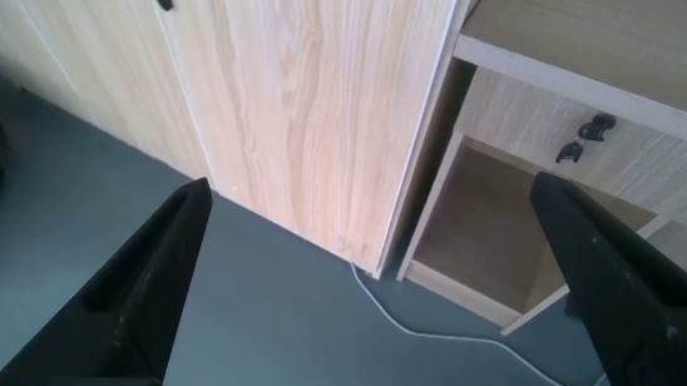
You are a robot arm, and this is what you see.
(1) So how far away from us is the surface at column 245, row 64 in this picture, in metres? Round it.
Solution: 0.58 m.
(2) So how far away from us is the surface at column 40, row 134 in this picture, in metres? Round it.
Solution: 1.21 m.
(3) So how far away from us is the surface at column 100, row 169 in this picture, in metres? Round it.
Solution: 1.14 m.
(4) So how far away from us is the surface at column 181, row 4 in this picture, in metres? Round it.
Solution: 0.54 m.
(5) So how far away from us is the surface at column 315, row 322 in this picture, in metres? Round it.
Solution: 0.93 m.
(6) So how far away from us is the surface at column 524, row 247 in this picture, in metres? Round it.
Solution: 0.92 m.
